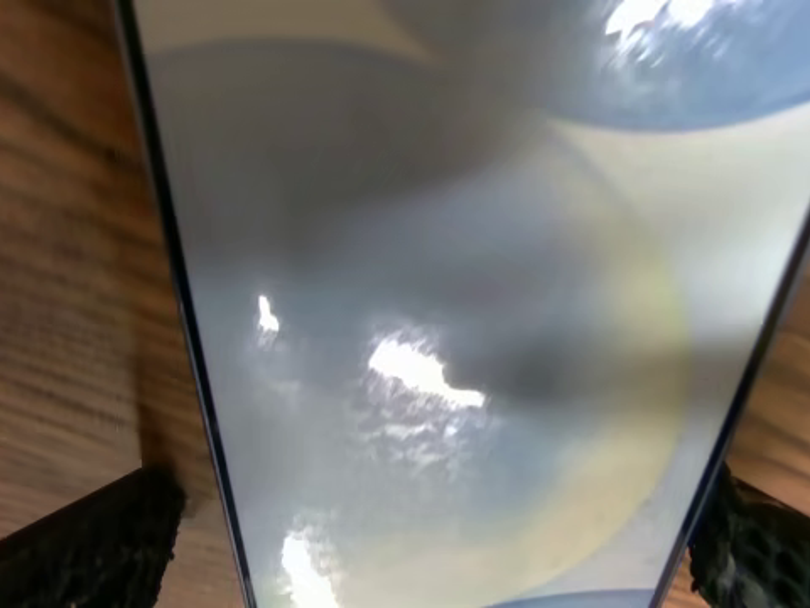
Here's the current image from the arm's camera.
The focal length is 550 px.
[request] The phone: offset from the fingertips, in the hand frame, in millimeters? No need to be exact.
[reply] To touch the phone, the robot must shift its gripper 8 mm right, 55 mm up and 5 mm back.
